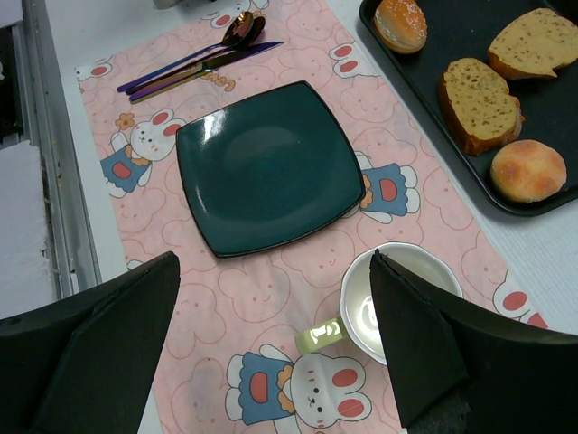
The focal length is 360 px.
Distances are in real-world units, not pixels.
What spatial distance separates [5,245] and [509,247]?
55.5 centimetres

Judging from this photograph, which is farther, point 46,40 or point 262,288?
point 46,40

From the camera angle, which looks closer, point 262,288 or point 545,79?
point 262,288

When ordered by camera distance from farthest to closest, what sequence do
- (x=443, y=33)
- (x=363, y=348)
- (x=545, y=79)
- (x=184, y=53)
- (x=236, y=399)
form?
(x=184, y=53) > (x=443, y=33) > (x=545, y=79) > (x=236, y=399) > (x=363, y=348)

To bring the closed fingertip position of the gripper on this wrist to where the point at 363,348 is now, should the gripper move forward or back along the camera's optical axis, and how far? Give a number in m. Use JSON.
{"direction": "forward", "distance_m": 0.080}

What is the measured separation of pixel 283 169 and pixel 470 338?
0.33m

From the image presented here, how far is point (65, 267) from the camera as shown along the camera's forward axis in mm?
400

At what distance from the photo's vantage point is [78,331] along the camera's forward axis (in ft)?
0.24

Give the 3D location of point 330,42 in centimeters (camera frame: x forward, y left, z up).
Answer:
(46.0, -5.3, 23.6)

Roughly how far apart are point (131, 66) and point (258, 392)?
453 mm

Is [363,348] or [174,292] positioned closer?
[174,292]

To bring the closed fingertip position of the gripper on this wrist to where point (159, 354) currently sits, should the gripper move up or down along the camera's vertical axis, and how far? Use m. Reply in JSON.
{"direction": "down", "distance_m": 0.030}

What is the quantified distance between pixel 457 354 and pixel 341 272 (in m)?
0.28

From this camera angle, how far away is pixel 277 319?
0.35 metres

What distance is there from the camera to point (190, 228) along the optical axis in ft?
1.29

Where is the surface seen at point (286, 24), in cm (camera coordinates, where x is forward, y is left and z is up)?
(48.0, 0.4, 27.0)

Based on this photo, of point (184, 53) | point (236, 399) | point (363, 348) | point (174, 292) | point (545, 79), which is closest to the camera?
point (174, 292)

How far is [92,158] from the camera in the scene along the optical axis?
17.46 inches

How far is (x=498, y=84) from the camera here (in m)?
0.38

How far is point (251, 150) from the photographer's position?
401 millimetres

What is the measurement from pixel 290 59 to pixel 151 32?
8.58 inches

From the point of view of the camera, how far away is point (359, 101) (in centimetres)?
42.3

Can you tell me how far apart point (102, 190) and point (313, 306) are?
0.29m

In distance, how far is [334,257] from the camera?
0.36m

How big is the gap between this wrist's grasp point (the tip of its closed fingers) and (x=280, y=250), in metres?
0.22

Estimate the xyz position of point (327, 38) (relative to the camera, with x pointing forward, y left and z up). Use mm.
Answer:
(463, -50, 242)

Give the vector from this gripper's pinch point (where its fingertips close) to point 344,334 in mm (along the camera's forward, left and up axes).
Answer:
(98, -45, -62)
